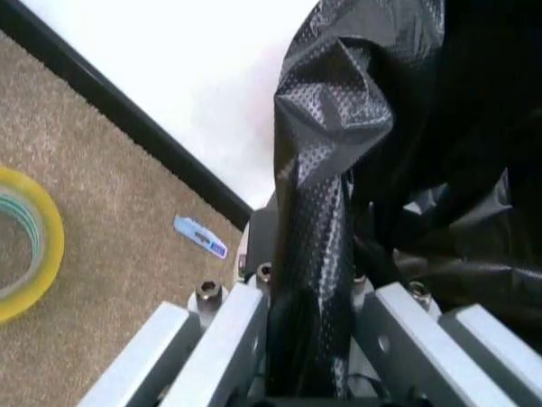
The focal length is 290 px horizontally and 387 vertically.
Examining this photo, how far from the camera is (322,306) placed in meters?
0.082

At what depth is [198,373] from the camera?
0.063m

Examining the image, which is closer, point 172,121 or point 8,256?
point 8,256

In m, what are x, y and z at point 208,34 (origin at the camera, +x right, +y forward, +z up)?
(-0.070, 0.328, 0.143)

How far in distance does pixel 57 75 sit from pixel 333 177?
1.494 ft

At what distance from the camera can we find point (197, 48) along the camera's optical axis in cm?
34.1

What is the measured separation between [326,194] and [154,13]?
12.54 inches

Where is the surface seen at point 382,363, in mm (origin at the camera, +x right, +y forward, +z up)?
(32, 83, -34)

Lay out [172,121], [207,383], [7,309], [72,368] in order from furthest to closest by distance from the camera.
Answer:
[172,121], [72,368], [7,309], [207,383]

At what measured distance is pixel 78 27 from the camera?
1.138ft

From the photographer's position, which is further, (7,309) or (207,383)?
(7,309)

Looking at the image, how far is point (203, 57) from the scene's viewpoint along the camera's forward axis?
347mm

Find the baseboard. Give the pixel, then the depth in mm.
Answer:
[115, 103], 411 mm

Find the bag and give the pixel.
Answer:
(314, 256)

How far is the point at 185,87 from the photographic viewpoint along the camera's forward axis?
0.382 m

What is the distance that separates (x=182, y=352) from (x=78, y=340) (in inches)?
13.58

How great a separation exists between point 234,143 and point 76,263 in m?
0.238

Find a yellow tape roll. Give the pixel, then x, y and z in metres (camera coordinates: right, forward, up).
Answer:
(17,246), at (-0.282, 0.317, -0.036)

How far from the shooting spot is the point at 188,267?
47.2 centimetres

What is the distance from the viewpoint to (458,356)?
6.5 cm
